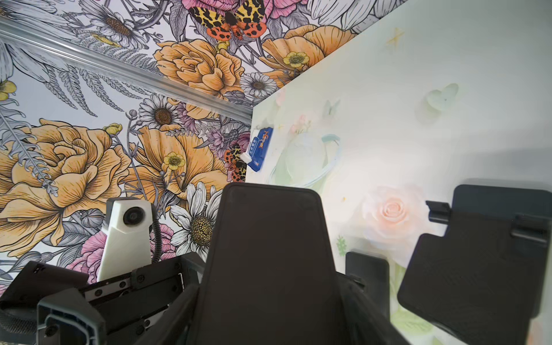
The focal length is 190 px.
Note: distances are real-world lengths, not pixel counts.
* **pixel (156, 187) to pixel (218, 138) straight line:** 27 centimetres.
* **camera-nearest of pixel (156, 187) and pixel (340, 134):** Pixel (340, 134).
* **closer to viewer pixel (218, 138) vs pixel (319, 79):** Pixel (319, 79).
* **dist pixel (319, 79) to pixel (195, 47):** 32 centimetres.
